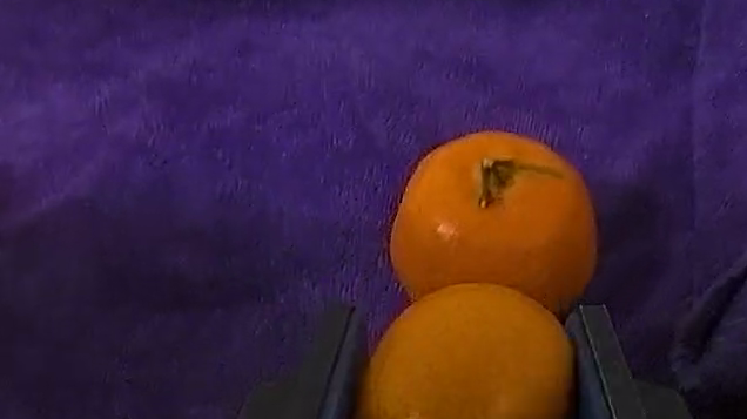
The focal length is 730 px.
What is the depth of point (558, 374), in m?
0.10
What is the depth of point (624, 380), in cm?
9.2
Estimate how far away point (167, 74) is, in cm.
24.2
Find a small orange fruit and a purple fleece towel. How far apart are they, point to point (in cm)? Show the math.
Small orange fruit: at (493, 204), depth ≈ 13.8 cm
Purple fleece towel: at (187, 130), depth ≈ 21.9 cm
Difference in the image plane ≈ 9.5 cm
Depth difference = 21.9 - 13.8 = 8.1 cm
Straight-line distance = √(difference in the image plane² + depth difference²) = √(9.5² + 8.1²) = 12.5 cm
